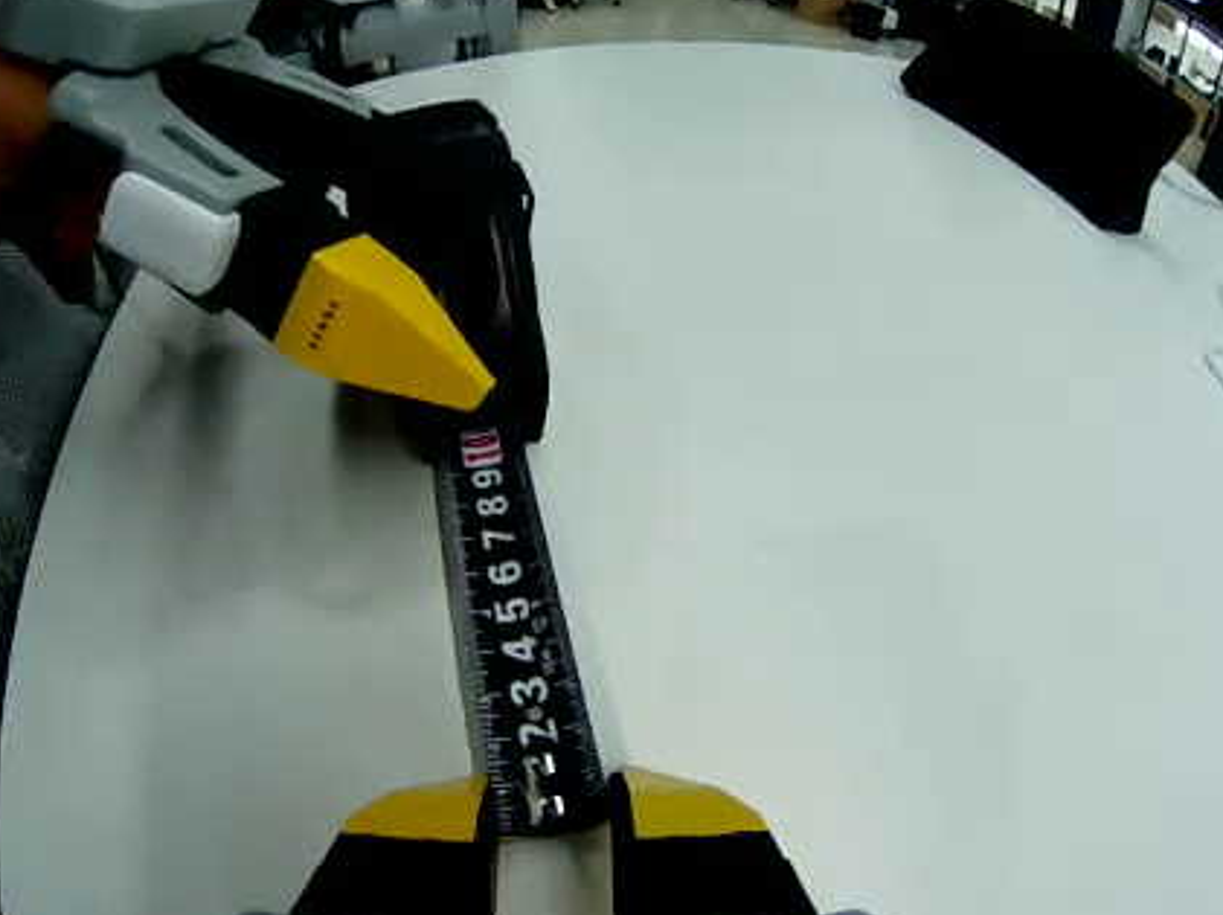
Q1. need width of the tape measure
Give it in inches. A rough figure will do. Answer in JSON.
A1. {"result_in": 1}

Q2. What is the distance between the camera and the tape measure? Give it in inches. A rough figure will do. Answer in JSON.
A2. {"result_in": 5}

